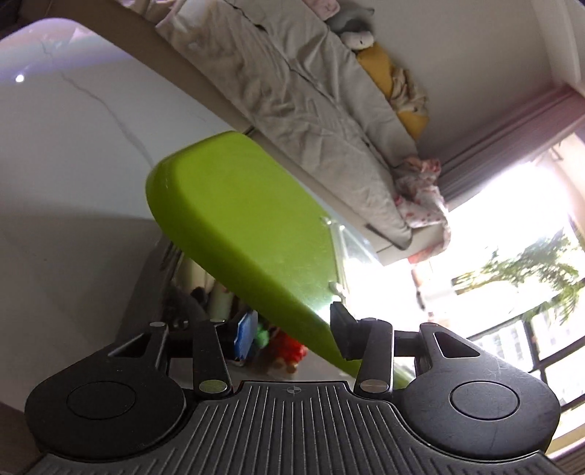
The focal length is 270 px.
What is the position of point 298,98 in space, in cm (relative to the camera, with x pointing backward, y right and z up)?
(-96.2, 2.5, 56.3)

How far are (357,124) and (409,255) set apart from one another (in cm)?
88.1

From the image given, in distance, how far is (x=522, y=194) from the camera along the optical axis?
197.7 cm

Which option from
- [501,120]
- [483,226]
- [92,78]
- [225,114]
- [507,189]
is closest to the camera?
[92,78]

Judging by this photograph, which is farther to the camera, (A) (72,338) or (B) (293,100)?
(B) (293,100)

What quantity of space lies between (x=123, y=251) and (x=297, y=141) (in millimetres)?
858

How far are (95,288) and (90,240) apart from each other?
0.056m

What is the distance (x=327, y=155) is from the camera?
3.501ft

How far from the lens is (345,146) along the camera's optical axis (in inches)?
43.73

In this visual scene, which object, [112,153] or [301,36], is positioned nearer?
[112,153]

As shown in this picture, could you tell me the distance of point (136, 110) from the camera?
0.370m

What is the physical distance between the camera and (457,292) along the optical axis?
2.603m

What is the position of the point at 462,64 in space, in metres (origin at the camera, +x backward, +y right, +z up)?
(-1.323, 1.191, 1.245)

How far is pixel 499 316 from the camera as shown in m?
2.241

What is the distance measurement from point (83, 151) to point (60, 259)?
0.156 meters

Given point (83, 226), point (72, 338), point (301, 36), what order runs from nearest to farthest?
1. point (72, 338)
2. point (83, 226)
3. point (301, 36)

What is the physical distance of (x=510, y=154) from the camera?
4.594 ft

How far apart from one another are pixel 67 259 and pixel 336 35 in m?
1.567

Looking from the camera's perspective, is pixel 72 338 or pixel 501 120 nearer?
pixel 72 338

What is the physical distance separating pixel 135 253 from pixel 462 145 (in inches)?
89.37

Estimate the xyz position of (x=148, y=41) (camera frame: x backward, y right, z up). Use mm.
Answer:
(-625, -469, 660)

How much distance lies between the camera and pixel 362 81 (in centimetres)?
134.2

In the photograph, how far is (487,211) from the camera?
2193mm
